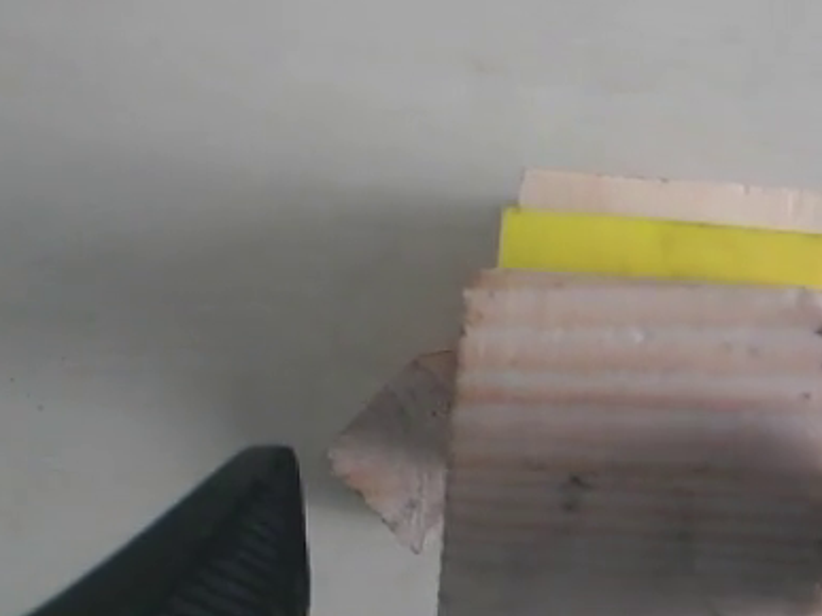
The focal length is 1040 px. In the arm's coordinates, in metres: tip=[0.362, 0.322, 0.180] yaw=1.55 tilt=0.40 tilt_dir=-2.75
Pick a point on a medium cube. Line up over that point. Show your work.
Medium cube: pixel (638, 470)
Going straight down, the gripper lands at: (597, 490)
Offset right in the picture ≈ 0.005 m
Offset up in the picture ≈ 0.003 m
Picture right, in the arm's axes = (cos(yaw), sin(yaw)) = (cos(1.55), sin(1.55)) = (0.021, 1.000)
Picture up, in the arm's axes = (-sin(yaw), cos(yaw)) = (-1.000, 0.021)
Move = offset right × picture right + offset up × picture up = 0.005 × (0.021, 1.000) + 0.003 × (-1.000, 0.021) = (-0.003, 0.005) m
Target = tip + move = (0.362, 0.322) + (-0.003, 0.005) = (0.359, 0.327) m
Length of the move = √((-0.003)² + 0.005²) = 0.006 m
Lined up to begin with (within 0.02 m)? 0.006 < 0.02, so yes
